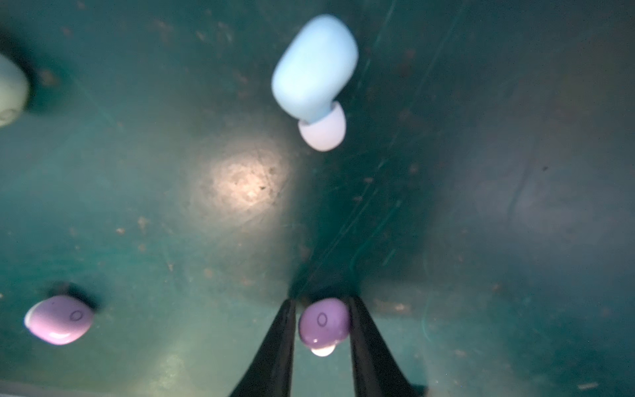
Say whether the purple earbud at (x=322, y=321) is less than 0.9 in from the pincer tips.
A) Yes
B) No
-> A
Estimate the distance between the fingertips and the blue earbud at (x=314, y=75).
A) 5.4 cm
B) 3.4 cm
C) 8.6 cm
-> C
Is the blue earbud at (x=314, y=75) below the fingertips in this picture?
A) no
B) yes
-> A
